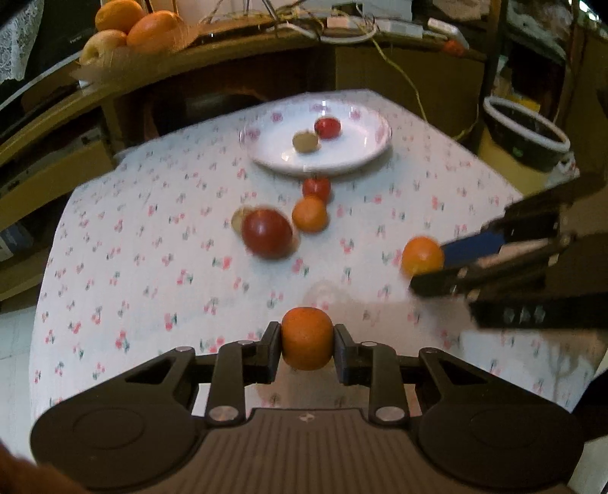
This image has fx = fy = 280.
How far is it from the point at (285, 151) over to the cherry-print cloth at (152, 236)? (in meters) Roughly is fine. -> 0.18 m
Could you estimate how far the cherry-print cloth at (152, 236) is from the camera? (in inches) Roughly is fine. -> The camera is 10 in from the cherry-print cloth at (152, 236).
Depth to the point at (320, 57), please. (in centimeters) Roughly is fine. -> 44 cm or so.
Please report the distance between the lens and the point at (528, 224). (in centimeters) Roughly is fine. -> Estimated at 14 cm.
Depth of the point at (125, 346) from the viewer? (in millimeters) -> I'd estimate 181 mm.
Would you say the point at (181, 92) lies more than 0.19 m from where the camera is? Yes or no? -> yes
